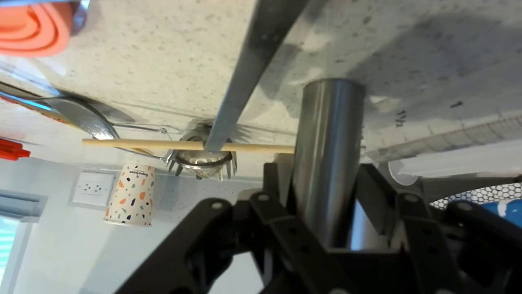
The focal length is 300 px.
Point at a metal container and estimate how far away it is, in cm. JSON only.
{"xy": [332, 134], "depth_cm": 13.9}
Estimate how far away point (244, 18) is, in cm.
10.8
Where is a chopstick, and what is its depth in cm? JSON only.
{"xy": [187, 145], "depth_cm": 21.2}
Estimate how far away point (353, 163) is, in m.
0.141
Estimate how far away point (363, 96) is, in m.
0.148
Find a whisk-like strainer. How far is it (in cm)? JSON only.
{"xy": [204, 157], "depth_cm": 23.0}
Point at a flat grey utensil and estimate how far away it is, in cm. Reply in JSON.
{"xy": [252, 65], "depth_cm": 10.5}
